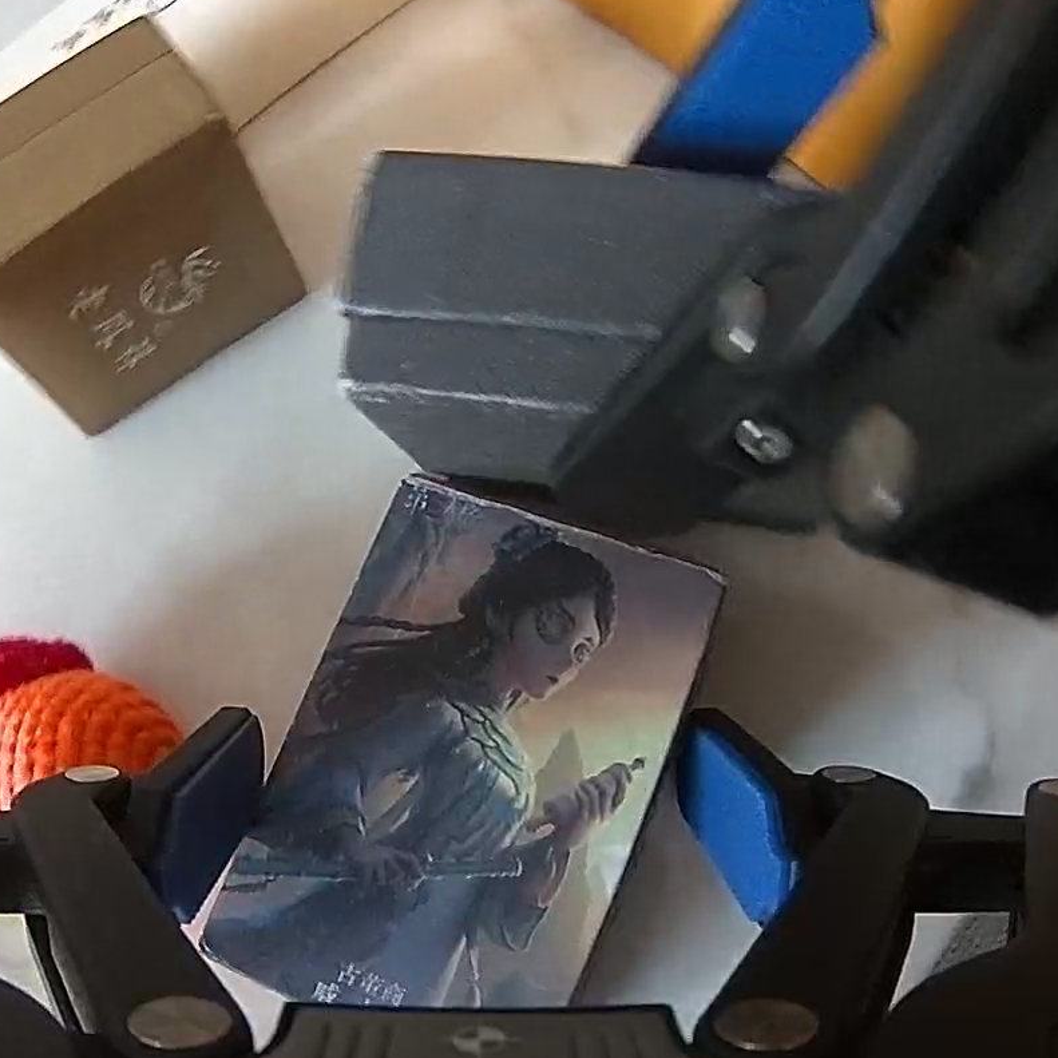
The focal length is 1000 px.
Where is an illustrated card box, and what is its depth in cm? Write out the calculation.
Pixel: (462, 780)
Endpoints: (301, 705), (635, 839)
Apparent size = √((635 − 301)² + (839 − 705)²) = 360 px
Real size ≈ 5.3 cm
Depth = focal length × real size ÷ apparent size = 1000 × 5.3 ÷ 360 = 14.7 cm
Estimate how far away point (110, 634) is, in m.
0.188
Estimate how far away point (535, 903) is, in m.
0.134
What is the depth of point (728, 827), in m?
0.117
